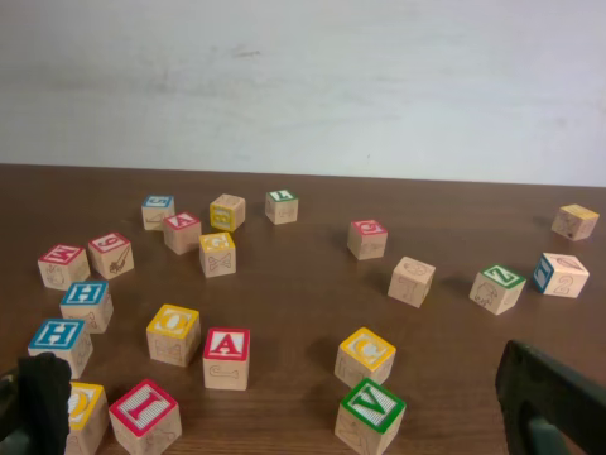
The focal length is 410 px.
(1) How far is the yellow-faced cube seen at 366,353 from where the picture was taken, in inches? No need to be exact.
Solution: I'd estimate 11 inches.
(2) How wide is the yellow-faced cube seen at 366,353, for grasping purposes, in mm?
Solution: I'd put it at 39 millimetres.
